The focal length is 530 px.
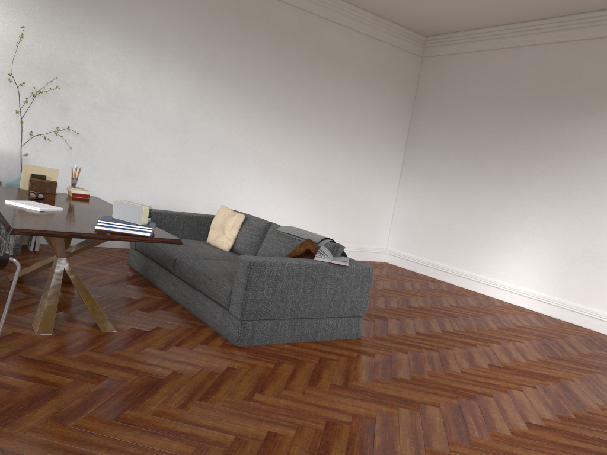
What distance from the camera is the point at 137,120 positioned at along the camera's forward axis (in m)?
6.58

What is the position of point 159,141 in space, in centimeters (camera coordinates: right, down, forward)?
(-186, -126, 679)

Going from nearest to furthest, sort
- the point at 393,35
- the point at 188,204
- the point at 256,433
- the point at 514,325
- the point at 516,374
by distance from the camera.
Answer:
the point at 256,433
the point at 516,374
the point at 514,325
the point at 188,204
the point at 393,35

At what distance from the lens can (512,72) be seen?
7.72 metres

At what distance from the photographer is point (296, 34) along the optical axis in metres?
7.63

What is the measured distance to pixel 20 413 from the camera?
245cm

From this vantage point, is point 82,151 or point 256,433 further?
point 82,151

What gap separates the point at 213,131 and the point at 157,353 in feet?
14.3

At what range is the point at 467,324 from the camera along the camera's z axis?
18.8 feet

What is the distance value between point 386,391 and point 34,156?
4827mm

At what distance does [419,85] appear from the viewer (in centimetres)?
917

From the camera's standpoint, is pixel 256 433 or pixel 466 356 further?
pixel 466 356

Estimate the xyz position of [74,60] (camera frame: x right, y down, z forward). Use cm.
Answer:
(-263, -206, 605)

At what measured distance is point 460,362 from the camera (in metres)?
4.34

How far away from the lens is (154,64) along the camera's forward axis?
656cm

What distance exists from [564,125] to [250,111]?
428 centimetres

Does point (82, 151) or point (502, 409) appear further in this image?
point (82, 151)

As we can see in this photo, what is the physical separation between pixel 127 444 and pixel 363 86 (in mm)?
7253

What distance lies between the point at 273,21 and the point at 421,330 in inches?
190

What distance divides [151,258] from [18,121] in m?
2.27

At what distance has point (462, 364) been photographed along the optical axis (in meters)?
4.30

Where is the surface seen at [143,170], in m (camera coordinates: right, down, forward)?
(-2.05, -0.87, 6.75)

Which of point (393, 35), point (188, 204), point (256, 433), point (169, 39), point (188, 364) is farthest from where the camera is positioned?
point (393, 35)
